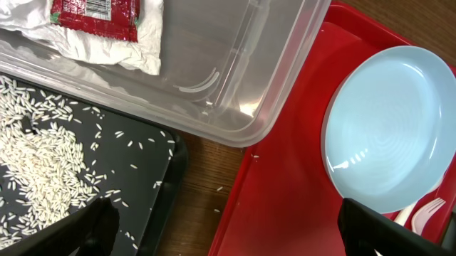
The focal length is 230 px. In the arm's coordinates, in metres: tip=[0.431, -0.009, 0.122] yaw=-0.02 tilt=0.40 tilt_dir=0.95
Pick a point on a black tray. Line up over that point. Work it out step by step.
Black tray: at (149, 200)
Spot straight below the gripper: (195, 145)
Gap right in the picture ≈ -0.044 m
Gap up in the picture ≈ -0.052 m
Picture right, in the arm's axes = (cos(yaw), sin(yaw)) = (cos(-0.02), sin(-0.02)) = (1.000, -0.020)
Picture up, in the arm's axes = (-sin(yaw), cos(yaw)) = (0.020, 1.000)
Move = gap right × picture right + gap up × picture up = -0.044 × (1.000, -0.020) + (-0.052) × (0.020, 1.000) = (-0.045, -0.051) m
New position = tip + move = (0.431, -0.009) + (-0.045, -0.051) = (0.386, -0.060) m
Length of the move = √((-0.045)² + (-0.051)²) = 0.068 m
Lined up to begin with (within 0.02 m)? 0.068 ≥ 0.02, so no
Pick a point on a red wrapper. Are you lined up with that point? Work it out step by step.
Red wrapper: at (105, 18)
Spot straight below the gripper: (195, 145)
Gap right in the picture ≈ -0.070 m
Gap up in the picture ≈ 0.105 m
Picture right, in the arm's axes = (cos(yaw), sin(yaw)) = (cos(-0.02), sin(-0.02)) = (1.000, -0.020)
Picture up, in the arm's axes = (-sin(yaw), cos(yaw)) = (0.020, 1.000)
Move = gap right × picture right + gap up × picture up = -0.070 × (1.000, -0.020) + 0.105 × (0.020, 1.000) = (-0.068, 0.106) m
New position = tip + move = (0.431, -0.009) + (-0.068, 0.106) = (0.363, 0.097) m
Length of the move = √((-0.068)² + 0.106²) = 0.126 m
Lined up (within 0.02 m)? 0.126 ≥ 0.02, so no
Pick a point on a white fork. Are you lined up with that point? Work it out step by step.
White fork: at (420, 219)
Spot straight below the gripper: (195, 145)
Gap right in the picture ≈ 0.292 m
Gap up in the picture ≈ -0.108 m
Picture right, in the arm's axes = (cos(yaw), sin(yaw)) = (cos(-0.02), sin(-0.02)) = (1.000, -0.020)
Picture up, in the arm's axes = (-sin(yaw), cos(yaw)) = (0.020, 1.000)
Move = gap right × picture right + gap up × picture up = 0.292 × (1.000, -0.020) + (-0.108) × (0.020, 1.000) = (0.290, -0.114) m
New position = tip + move = (0.431, -0.009) + (0.290, -0.114) = (0.721, -0.123) m
Length of the move = √(0.290² + (-0.114)²) = 0.312 m
Lined up (within 0.02 m)? 0.312 ≥ 0.02, so no
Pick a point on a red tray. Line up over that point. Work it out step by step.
Red tray: at (279, 221)
Spot straight below the gripper: (195, 145)
Gap right in the picture ≈ 0.093 m
Gap up in the picture ≈ -0.091 m
Picture right, in the arm's axes = (cos(yaw), sin(yaw)) = (cos(-0.02), sin(-0.02)) = (1.000, -0.020)
Picture up, in the arm's axes = (-sin(yaw), cos(yaw)) = (0.020, 1.000)
Move = gap right × picture right + gap up × picture up = 0.093 × (1.000, -0.020) + (-0.091) × (0.020, 1.000) = (0.091, -0.093) m
New position = tip + move = (0.431, -0.009) + (0.091, -0.093) = (0.522, -0.102) m
Length of the move = √(0.091² + (-0.093)²) = 0.130 m
Lined up to begin with (within 0.02 m)? 0.130 ≥ 0.02, so no
